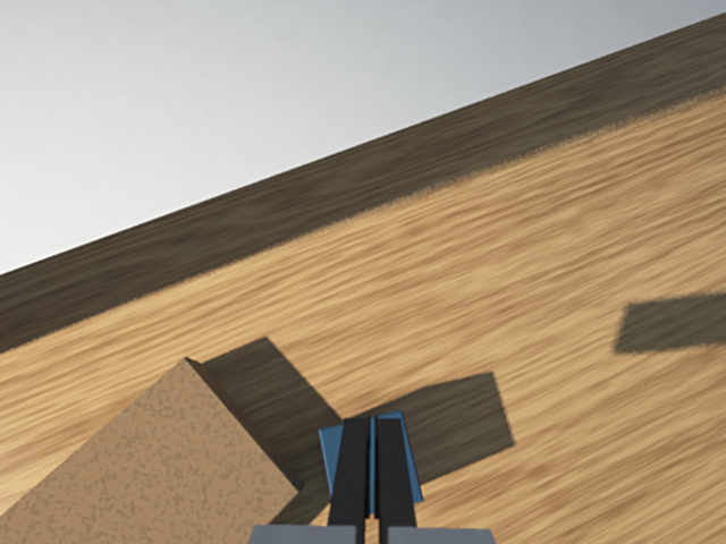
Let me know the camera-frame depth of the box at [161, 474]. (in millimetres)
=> 199 millimetres
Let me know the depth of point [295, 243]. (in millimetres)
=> 262 millimetres
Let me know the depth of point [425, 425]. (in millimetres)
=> 233 millimetres
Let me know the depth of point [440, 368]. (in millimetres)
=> 242 millimetres
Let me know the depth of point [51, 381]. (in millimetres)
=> 234 millimetres
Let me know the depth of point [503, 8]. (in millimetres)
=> 1539 millimetres
